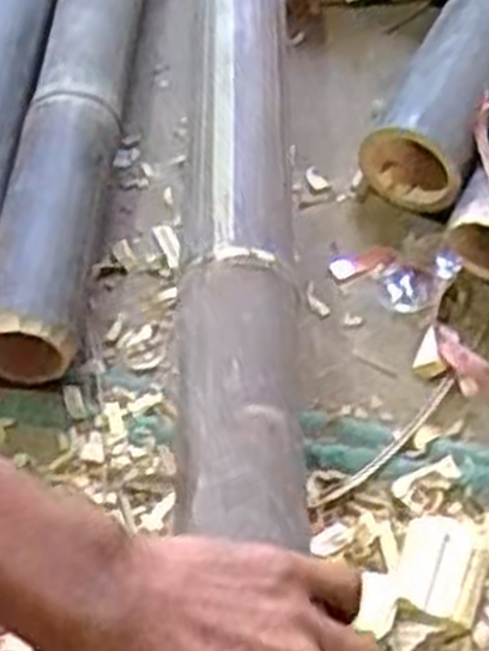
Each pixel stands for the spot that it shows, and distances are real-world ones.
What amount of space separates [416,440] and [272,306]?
150mm

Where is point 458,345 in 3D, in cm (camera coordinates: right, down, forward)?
(13.3, 1.2, 68.3)

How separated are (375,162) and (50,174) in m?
0.217

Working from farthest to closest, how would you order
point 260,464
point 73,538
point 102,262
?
1. point 102,262
2. point 260,464
3. point 73,538

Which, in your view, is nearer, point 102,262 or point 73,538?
point 73,538

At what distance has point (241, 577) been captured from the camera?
0.446m

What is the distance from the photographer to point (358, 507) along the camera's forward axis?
2.028 ft

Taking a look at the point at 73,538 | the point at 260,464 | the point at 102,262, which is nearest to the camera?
the point at 73,538

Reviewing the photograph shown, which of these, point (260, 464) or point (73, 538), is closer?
point (73, 538)

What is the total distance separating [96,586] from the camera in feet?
1.342

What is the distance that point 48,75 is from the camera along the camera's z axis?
0.710 meters

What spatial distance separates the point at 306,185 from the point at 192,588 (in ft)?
1.250

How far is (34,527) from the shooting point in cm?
40.1

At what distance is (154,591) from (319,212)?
1.218ft

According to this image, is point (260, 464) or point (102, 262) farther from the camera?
point (102, 262)

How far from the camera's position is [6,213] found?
65.3 cm

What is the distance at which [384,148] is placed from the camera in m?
0.723

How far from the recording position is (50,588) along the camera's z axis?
400 millimetres

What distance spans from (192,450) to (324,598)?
0.092 metres

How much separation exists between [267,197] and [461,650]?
0.268m

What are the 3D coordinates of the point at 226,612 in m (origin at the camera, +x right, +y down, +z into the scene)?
(-0.007, 0.110, 0.431)

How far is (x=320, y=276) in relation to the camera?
2.322ft

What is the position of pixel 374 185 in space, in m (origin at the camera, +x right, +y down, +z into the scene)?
(0.088, -0.096, 0.743)
